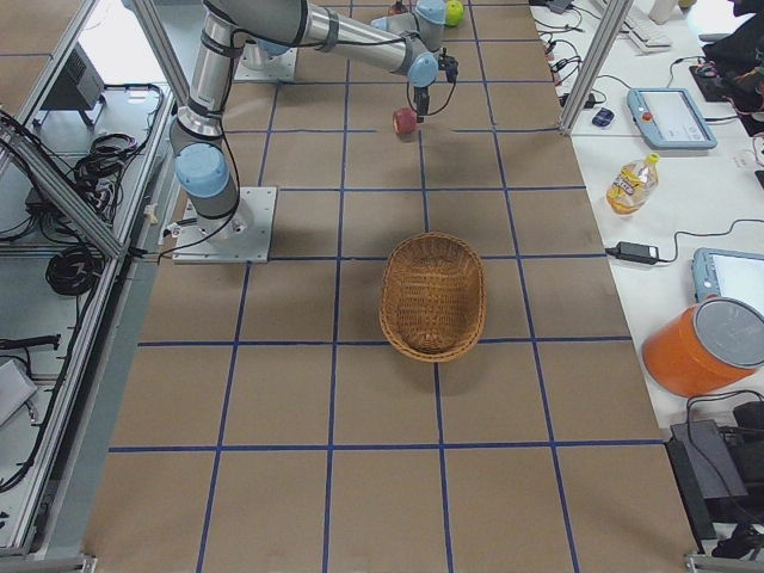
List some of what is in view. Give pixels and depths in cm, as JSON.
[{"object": "orange cylinder container", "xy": [703, 346], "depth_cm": 92.1}, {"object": "orange juice bottle", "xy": [634, 182], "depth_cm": 124.4}, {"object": "dark checkered pouch", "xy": [603, 117], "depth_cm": 151.9}, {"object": "black power adapter", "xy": [647, 254], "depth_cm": 125.4}, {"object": "aluminium frame post", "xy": [608, 24], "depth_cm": 110.4}]
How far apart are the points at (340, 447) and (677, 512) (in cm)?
68.8
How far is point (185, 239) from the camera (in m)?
1.195
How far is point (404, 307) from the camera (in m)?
1.092
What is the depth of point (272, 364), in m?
1.038
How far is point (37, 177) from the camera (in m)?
1.524
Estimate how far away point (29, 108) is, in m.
1.473
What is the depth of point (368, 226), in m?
1.234
